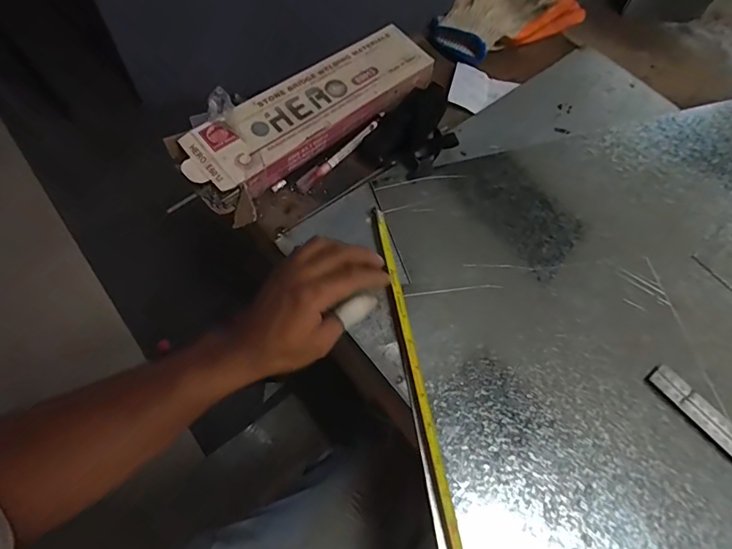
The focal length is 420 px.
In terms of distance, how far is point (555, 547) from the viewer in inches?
13.16

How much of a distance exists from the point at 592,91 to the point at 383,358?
474 millimetres

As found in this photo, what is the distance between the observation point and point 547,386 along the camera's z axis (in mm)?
393

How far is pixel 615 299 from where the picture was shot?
0.438 m

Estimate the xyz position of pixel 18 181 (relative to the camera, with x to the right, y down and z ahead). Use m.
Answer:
(-1.094, -0.292, 1.332)

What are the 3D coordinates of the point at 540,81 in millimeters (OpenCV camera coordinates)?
(242, -267, 585)

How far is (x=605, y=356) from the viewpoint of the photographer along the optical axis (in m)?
0.407

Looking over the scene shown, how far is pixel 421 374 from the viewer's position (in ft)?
1.273

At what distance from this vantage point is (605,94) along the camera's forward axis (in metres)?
0.574

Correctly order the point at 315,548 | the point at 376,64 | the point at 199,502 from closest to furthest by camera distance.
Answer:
the point at 315,548 → the point at 376,64 → the point at 199,502

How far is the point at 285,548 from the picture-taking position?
1.434ft

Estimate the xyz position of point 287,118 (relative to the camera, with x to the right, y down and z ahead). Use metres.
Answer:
(-0.089, -0.176, 0.477)

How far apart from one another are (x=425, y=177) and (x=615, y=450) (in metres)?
0.334

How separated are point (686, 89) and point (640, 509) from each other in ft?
2.007

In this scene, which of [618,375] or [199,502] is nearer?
[618,375]

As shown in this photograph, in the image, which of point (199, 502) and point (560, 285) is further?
point (199, 502)

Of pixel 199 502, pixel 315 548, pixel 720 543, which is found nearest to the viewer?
pixel 720 543

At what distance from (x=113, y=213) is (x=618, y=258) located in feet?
5.013

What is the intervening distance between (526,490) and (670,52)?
0.721 meters

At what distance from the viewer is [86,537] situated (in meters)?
0.905

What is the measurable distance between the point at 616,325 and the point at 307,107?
0.405m

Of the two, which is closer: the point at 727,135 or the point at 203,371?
the point at 203,371

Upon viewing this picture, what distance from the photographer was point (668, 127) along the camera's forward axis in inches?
21.86
